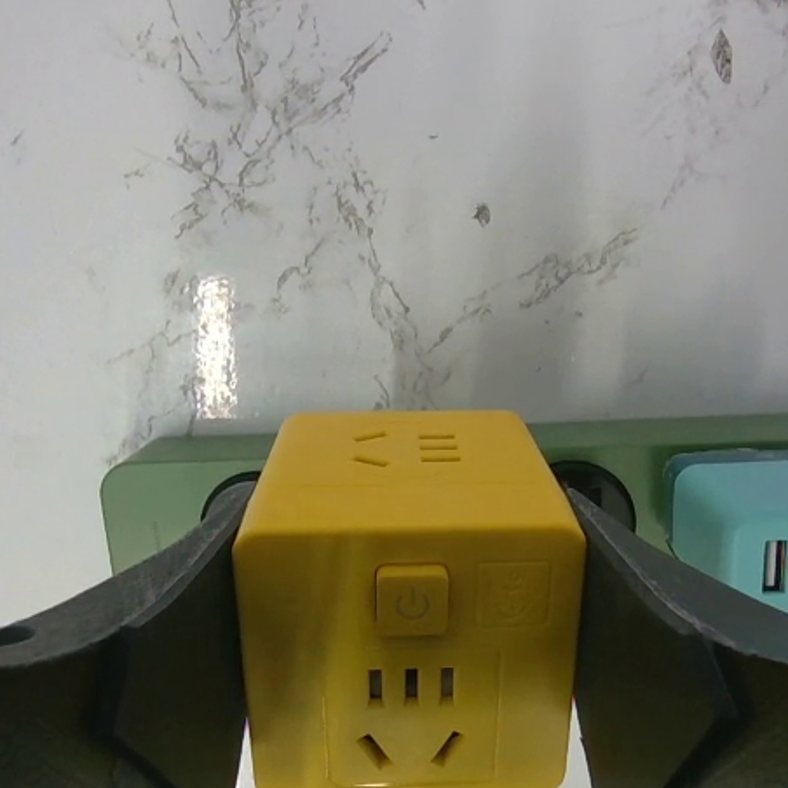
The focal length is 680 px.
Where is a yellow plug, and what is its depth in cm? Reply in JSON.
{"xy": [410, 548], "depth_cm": 10.9}
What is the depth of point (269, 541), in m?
0.108
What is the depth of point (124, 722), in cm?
7.4
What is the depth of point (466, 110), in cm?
20.0
